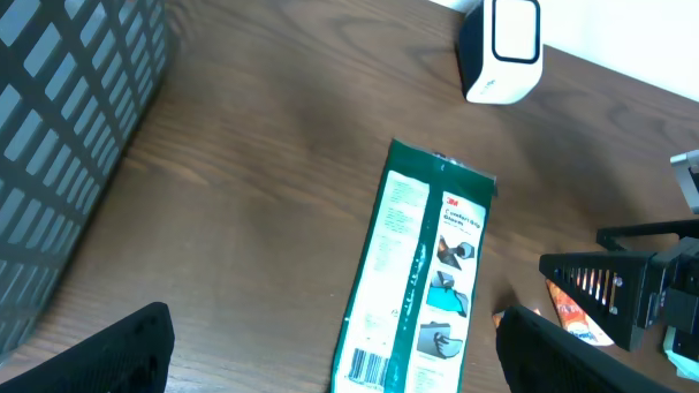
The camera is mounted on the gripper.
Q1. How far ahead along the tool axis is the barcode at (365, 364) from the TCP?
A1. 18.2 centimeters or so.

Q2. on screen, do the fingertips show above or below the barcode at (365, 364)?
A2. The fingertips appear above the barcode at (365, 364) in the 2D image.

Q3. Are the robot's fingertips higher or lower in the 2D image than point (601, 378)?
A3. The robot's fingertips are higher in the 2D image.

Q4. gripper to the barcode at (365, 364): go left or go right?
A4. Pretty sure it's right.

